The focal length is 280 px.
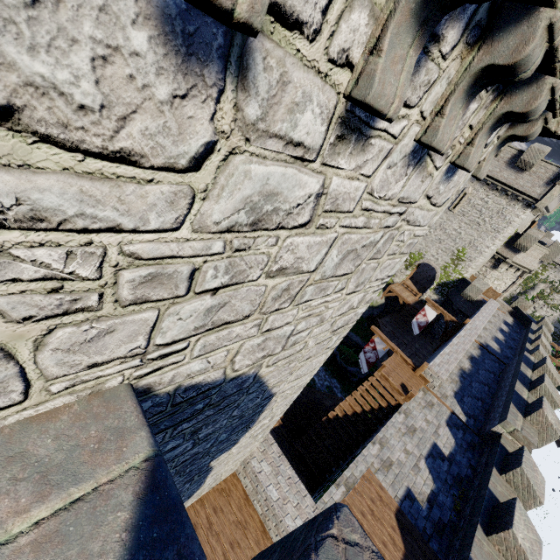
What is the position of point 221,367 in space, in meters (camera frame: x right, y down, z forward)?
(-0.57, 0.85, 2.73)

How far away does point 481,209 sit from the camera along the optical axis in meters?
28.6

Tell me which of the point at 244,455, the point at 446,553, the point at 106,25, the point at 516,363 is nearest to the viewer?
the point at 106,25

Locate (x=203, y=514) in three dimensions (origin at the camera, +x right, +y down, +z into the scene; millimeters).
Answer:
(-1942, 5959, 7102)

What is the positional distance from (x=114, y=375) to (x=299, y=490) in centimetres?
777

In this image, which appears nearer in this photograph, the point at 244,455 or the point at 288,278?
the point at 288,278

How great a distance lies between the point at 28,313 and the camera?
3.83ft

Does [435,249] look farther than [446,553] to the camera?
Yes

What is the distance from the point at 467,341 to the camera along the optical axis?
732 inches

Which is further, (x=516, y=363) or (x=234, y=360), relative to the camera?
(x=516, y=363)

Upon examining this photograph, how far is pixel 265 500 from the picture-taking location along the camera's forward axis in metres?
7.25

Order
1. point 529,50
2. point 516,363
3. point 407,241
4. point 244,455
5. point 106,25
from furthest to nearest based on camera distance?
point 516,363
point 244,455
point 407,241
point 529,50
point 106,25

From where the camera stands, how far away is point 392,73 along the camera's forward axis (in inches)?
53.4

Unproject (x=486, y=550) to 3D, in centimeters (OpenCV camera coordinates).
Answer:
(609, 797, 824)

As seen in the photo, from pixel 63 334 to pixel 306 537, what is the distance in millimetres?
1476

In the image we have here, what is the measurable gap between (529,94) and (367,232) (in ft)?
5.61

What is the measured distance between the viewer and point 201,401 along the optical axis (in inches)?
118

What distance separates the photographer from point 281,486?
741cm

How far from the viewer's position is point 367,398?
43.6ft

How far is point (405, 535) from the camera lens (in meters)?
8.64

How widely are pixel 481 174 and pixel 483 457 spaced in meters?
14.0

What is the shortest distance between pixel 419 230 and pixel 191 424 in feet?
12.4

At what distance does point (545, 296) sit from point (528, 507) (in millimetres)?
57887
